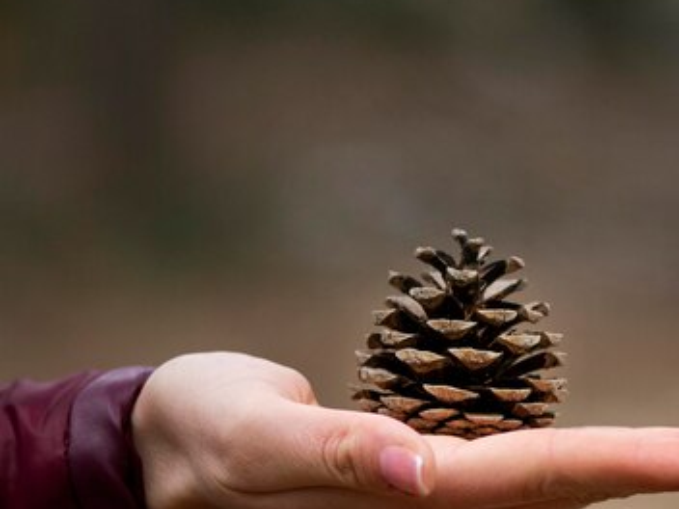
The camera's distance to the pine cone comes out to 0.666 m.
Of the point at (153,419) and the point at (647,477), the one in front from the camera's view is the point at (647,477).
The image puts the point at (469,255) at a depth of 0.701 m.
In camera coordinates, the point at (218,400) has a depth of 0.662 m.
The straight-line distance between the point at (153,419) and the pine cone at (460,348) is 0.090 m.
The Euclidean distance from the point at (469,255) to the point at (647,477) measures 0.138 m.
